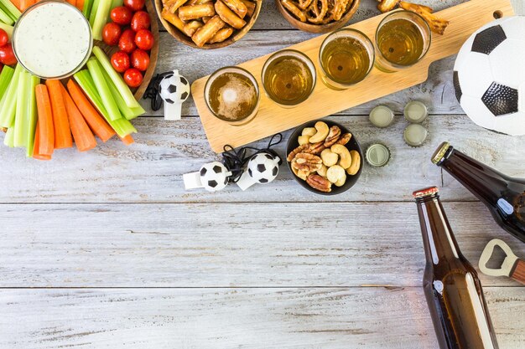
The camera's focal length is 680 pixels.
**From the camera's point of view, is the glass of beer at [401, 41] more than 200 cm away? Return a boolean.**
False

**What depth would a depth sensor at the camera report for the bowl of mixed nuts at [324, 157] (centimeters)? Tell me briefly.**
Depth: 81.6 cm.

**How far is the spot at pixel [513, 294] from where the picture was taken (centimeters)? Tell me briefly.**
It's 85.0 cm away.

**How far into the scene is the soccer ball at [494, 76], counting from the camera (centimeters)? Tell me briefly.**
Somewhere near 75.0 cm.

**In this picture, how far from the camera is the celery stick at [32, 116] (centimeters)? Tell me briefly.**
Around 82.4 cm.

